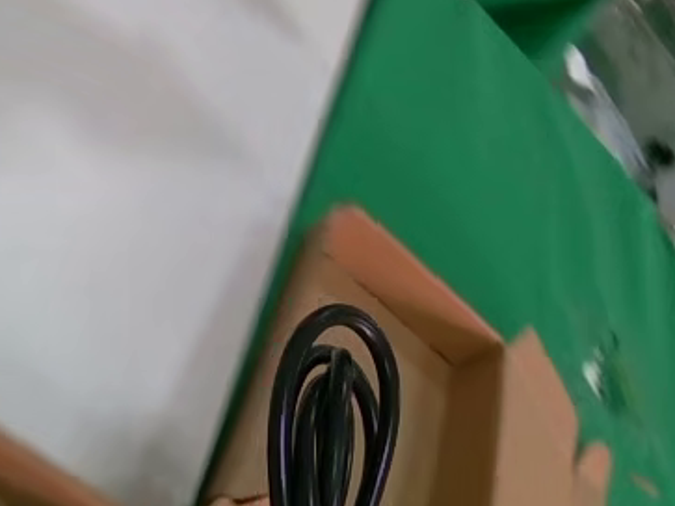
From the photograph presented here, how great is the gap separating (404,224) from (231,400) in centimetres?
27.7

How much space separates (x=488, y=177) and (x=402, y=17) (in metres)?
0.19

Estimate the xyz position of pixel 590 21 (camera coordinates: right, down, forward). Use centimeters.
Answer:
(48.7, -44.6, 152.4)

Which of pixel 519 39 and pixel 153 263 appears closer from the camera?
pixel 153 263

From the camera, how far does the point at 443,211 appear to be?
2.334 feet

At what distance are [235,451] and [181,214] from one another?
0.16 metres

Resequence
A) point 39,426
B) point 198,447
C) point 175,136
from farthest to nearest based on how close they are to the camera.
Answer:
point 175,136 → point 198,447 → point 39,426

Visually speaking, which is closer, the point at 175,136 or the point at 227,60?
the point at 175,136

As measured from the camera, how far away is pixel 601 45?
4109mm

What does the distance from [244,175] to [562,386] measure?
39.9 cm

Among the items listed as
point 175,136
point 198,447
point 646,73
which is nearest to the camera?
point 198,447

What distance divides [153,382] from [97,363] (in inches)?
1.38

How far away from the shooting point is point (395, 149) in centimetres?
69.6

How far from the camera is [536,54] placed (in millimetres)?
1547

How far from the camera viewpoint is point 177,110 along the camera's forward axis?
20.01 inches

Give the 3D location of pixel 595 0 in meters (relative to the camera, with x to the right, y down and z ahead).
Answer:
(0.487, -0.475, 1.496)

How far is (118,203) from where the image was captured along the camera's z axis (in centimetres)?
43.6

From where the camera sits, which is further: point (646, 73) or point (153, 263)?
point (646, 73)

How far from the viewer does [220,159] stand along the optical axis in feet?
1.70

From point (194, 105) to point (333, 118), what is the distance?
15.8 cm

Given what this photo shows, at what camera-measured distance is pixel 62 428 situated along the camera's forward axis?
0.35 metres

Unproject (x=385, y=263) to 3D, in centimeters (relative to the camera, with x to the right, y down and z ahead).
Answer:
(3.5, 0.9, 55.5)

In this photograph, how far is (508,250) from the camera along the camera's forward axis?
2.524ft
